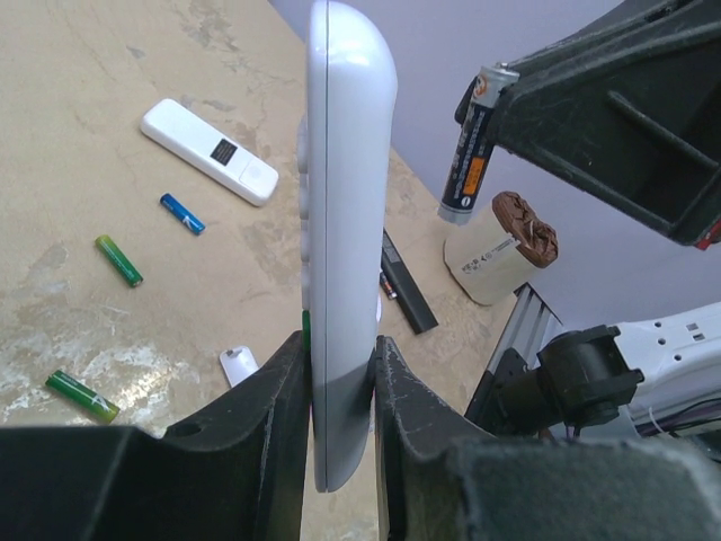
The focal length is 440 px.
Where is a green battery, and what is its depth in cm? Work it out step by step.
Location: (61, 382)
Edge pixels: (49, 375), (116, 416)
Size in pixels = sqrt((116 - 49)^2 + (416 - 375)^2) = 79 px
Physical size: about 4.4 cm
Depth = focal length * physical size / size in pixels = 440 * 4.4 / 79 = 24.5 cm
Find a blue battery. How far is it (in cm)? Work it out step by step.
Location: (169, 202)
Edge pixels: (162, 196), (202, 231)
Size in pixels = sqrt((202 - 162)^2 + (231 - 196)^2) = 53 px
Physical size: about 4.4 cm
Depth = focal length * physical size / size in pixels = 440 * 4.4 / 53 = 36.5 cm
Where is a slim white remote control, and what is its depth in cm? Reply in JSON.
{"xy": [169, 123], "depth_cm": 40.8}
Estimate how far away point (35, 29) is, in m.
0.390
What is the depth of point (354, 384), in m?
0.120
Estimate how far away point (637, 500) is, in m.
0.031
